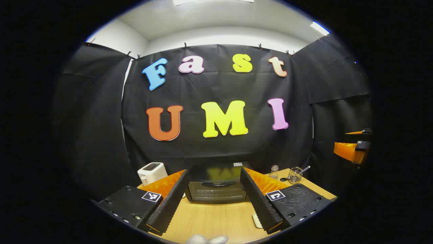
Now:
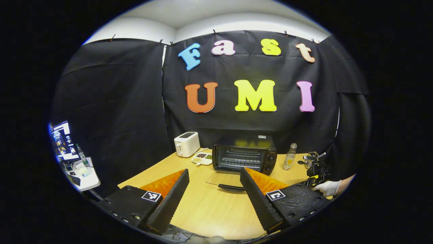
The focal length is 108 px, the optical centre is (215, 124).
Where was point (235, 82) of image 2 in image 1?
[202, 105]
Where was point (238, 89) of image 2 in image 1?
[206, 113]
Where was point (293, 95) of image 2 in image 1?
[264, 114]
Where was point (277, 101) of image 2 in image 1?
[248, 123]
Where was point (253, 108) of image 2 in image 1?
[223, 133]
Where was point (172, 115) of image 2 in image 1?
[133, 142]
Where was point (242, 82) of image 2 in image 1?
[210, 105]
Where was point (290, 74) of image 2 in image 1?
[260, 92]
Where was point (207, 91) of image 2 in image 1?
[171, 115]
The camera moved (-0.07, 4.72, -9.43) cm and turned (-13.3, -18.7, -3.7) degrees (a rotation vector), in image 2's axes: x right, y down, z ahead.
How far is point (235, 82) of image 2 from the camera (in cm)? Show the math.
Same point in image 1: (202, 105)
Lens distortion: too large to triangulate
Estimated depth ≈ 77.0 cm
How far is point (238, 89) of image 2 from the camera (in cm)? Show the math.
Same point in image 1: (206, 113)
Lens distortion: too large to triangulate
Estimated depth ≈ 77.4 cm
